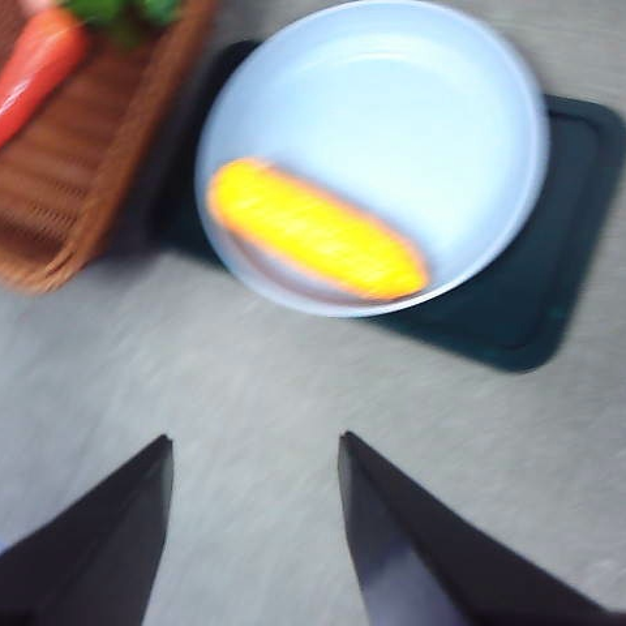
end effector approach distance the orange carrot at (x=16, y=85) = 35cm.
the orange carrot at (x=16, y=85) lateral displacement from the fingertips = 17cm left.
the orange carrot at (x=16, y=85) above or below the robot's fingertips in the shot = Above.
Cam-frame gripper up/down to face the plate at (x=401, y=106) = Up.
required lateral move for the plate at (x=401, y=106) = Right.
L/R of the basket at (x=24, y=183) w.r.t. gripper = Left.
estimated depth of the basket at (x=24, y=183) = 44cm.
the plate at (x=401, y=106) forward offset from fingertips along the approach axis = 29cm.
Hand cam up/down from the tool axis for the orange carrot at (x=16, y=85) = Up.
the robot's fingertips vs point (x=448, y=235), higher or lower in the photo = Lower.
